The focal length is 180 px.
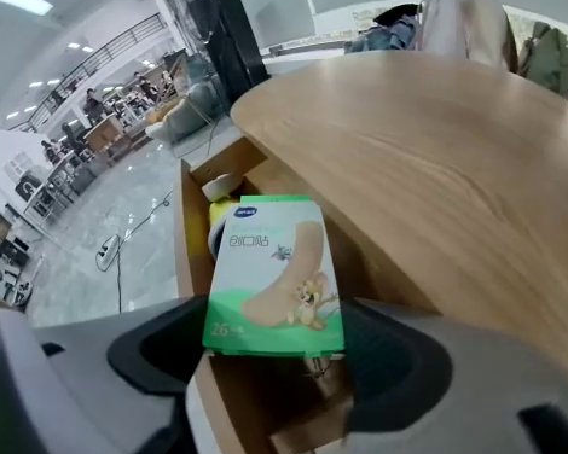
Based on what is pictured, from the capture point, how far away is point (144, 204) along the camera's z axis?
1.108 meters

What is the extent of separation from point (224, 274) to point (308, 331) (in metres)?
0.053

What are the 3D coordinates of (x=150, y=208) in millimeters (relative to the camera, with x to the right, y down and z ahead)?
(-910, -112, 1050)

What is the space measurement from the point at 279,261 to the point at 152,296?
0.803 meters

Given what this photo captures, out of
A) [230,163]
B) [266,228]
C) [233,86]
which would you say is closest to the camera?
[266,228]

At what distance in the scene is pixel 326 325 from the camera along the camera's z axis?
8.1 cm

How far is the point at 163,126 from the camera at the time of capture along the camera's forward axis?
1447mm

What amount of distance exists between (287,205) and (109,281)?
1.187 m

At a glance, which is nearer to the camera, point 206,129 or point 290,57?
point 290,57

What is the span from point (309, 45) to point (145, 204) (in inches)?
68.80

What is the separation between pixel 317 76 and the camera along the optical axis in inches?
9.88

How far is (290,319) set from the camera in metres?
0.084

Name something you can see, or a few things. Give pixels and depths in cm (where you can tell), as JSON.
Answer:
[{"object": "green-and-white plaster box", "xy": [273, 273], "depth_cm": 9.8}, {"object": "open wooden drawer", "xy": [201, 182]}]

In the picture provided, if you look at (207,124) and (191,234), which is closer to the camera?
(191,234)

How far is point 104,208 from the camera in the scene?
1.361m

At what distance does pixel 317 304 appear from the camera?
3.45 inches

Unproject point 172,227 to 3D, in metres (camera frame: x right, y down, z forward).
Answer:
(-0.586, 0.012, 0.856)

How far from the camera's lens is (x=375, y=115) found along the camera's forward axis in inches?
5.10
